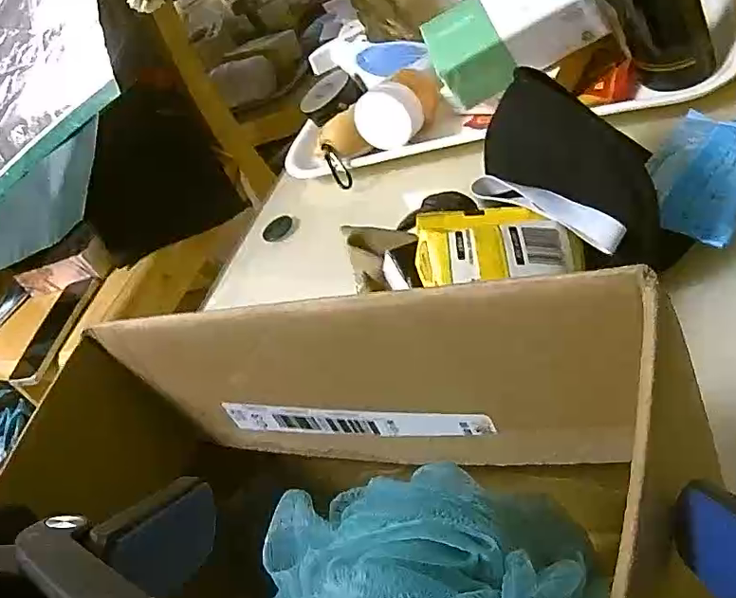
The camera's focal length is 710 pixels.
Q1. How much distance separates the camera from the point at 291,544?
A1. roughly 22.4 centimetres

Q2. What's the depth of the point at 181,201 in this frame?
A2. roughly 84.0 centimetres

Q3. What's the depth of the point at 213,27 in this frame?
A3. roughly 124.0 centimetres

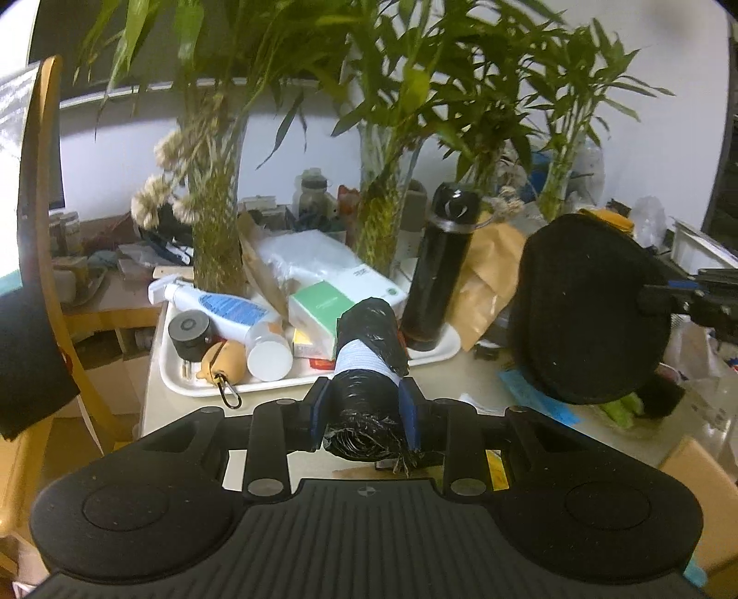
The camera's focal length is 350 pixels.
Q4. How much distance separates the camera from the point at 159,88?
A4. roughly 59.9 centimetres

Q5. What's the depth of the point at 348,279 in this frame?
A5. roughly 44.6 centimetres

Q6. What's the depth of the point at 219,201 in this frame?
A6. roughly 42.2 centimetres

